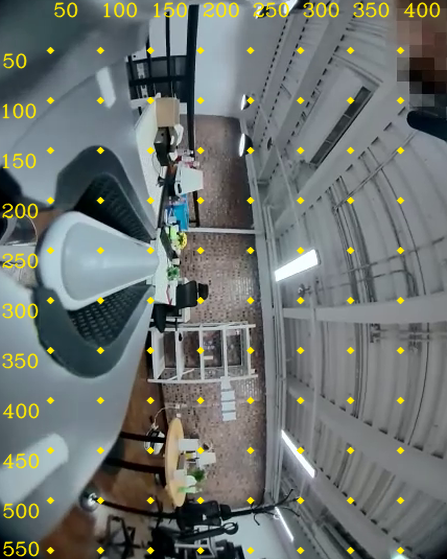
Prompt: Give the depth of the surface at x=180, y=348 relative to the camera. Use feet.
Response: 9.2 ft

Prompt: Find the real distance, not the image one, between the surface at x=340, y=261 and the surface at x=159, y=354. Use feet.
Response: 11.6 ft

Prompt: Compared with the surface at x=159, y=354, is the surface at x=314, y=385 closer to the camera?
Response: yes

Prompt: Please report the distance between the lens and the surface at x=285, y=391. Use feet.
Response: 9.3 ft

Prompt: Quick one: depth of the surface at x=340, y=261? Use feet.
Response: 6.3 ft

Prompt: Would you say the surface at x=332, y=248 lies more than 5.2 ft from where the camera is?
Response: yes

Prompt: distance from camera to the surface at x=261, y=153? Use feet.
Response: 14.5 ft

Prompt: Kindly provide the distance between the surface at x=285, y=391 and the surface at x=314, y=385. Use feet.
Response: 4.0 ft

